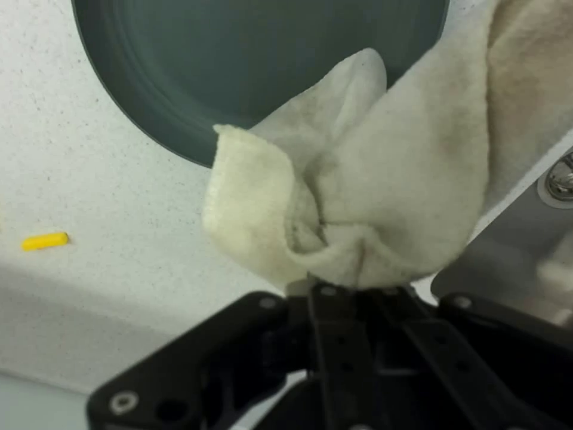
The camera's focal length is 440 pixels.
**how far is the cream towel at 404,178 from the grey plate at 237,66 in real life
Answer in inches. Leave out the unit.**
10.0

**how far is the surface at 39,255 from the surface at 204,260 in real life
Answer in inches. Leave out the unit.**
7.7

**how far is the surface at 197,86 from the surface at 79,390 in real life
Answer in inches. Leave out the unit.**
14.6

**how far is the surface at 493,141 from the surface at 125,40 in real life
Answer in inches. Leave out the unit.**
11.7

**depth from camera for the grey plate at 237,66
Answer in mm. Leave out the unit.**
355

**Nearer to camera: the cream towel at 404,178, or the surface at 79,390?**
cream towel at 404,178

